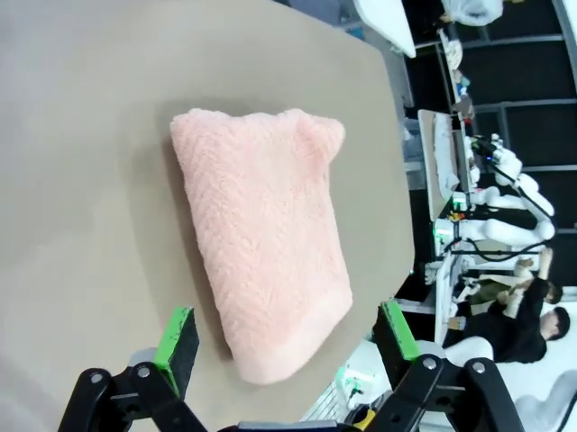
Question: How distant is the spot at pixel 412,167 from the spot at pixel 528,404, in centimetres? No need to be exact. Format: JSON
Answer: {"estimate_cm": 136}

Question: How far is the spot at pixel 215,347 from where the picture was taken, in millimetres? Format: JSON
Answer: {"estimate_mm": 306}

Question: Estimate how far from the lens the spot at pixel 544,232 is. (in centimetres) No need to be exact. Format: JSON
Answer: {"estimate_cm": 138}

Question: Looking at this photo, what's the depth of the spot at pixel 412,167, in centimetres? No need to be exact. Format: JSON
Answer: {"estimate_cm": 173}

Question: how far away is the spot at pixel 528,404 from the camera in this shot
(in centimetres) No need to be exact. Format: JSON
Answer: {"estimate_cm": 66}

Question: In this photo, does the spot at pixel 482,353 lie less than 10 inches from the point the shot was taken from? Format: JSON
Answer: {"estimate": false}

